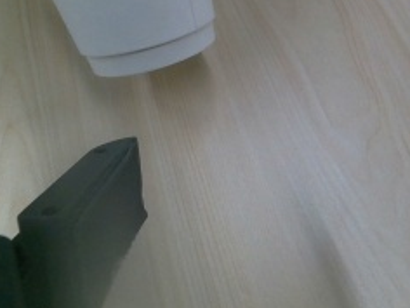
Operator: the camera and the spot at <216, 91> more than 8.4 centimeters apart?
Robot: Yes
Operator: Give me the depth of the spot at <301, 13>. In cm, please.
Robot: 22 centimeters from the camera.
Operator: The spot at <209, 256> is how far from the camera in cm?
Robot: 17 centimeters or so.
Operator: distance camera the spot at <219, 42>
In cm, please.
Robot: Around 22 centimeters.
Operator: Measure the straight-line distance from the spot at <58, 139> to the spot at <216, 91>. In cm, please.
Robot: ~9 centimeters
